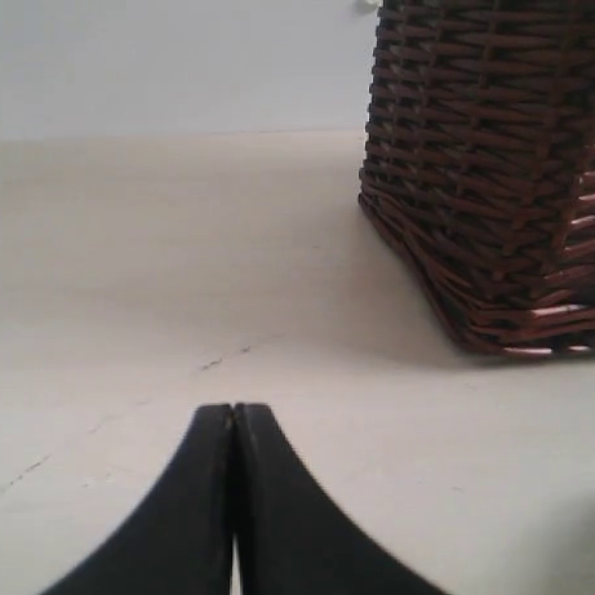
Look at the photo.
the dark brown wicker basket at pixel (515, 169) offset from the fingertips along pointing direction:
0.237m
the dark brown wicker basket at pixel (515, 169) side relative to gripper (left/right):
right
